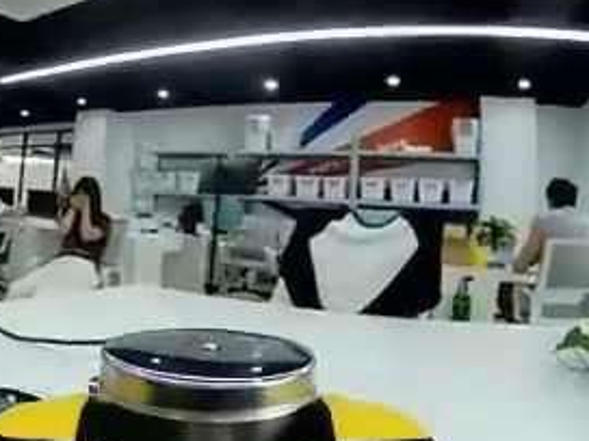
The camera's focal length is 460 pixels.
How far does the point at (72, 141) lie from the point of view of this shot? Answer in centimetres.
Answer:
Roughly 512.4 centimetres.
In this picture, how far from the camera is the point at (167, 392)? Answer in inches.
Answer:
Roughly 3.4 inches.
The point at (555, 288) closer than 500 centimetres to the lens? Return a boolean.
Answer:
True
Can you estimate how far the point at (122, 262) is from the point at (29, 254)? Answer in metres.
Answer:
Roughly 0.968 metres.
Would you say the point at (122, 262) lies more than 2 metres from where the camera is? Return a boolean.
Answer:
True
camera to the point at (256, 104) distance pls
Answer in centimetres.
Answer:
Roughly 561.9 centimetres.
